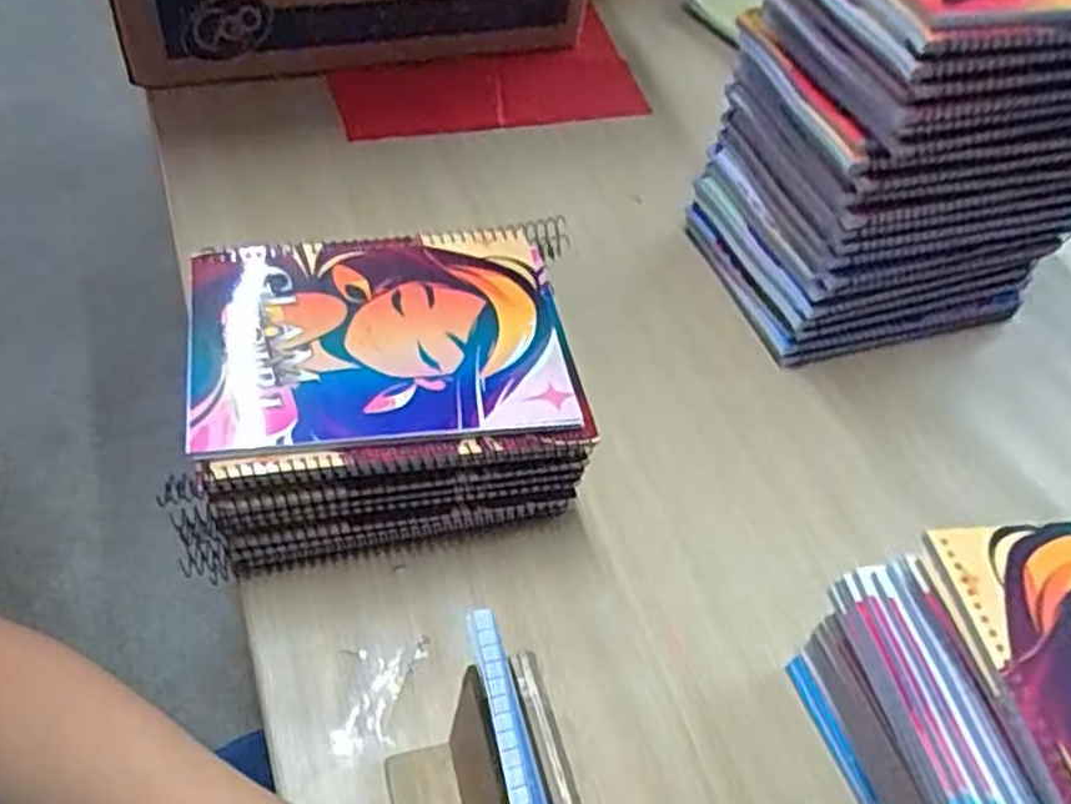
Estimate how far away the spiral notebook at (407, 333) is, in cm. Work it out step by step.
Endpoints: (186, 355), (561, 328)
Physical size ≈ 20.6 cm
Apparent size = sqrt((561 - 186)^2 + (355 - 328)^2) = 376 px
Focal length ≈ 840 px
Distance = focal length * physical size / apparent size = 840 * 20.6 / 376 = 46.0 cm
